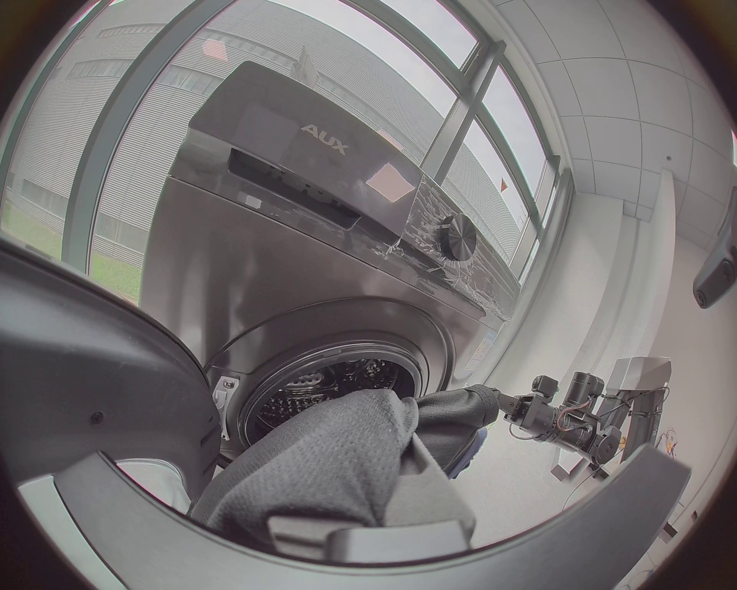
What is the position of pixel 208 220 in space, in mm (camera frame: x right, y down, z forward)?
(-127, -60, 128)

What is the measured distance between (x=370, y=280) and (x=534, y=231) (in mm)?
2401

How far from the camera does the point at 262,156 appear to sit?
119 millimetres

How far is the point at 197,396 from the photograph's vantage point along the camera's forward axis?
0.110 meters

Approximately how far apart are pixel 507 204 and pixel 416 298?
188.5 centimetres

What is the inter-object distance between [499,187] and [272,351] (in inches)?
75.61

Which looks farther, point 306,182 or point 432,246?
point 432,246

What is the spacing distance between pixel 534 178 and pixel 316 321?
2501mm

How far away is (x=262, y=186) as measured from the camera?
13.7 cm

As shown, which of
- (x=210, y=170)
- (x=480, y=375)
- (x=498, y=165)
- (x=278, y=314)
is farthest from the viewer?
(x=480, y=375)

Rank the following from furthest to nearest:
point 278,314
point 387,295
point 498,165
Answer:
point 498,165, point 387,295, point 278,314

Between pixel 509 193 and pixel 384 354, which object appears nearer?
pixel 384 354

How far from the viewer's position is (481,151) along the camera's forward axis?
1121mm

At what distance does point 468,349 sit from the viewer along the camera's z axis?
366mm

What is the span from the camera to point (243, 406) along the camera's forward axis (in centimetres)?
20.8

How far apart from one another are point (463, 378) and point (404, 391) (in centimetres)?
15.8

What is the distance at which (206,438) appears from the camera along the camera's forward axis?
5.21 inches

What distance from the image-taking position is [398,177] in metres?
0.181

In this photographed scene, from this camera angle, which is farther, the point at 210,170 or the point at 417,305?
the point at 417,305

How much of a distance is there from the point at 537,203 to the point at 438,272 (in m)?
2.386

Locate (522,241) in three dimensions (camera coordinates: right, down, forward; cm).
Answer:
(159.6, -54.8, 169.6)

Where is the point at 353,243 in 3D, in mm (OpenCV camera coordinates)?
(-13, -49, 187)

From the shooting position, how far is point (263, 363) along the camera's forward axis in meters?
0.205
